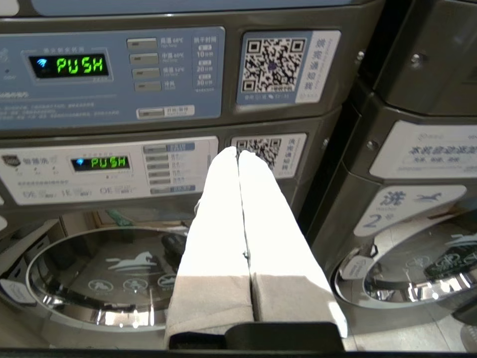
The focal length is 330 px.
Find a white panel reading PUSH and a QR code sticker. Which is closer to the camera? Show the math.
White panel reading PUSH: at (155, 168), depth ≈ 43.4 cm
QR code sticker: at (274, 55), depth ≈ 33.8 cm
Comparison: 33.8 < 43.4
Closer to the camera: QR code sticker
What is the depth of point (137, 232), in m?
0.592
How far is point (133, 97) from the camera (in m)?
0.346
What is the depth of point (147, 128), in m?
0.381
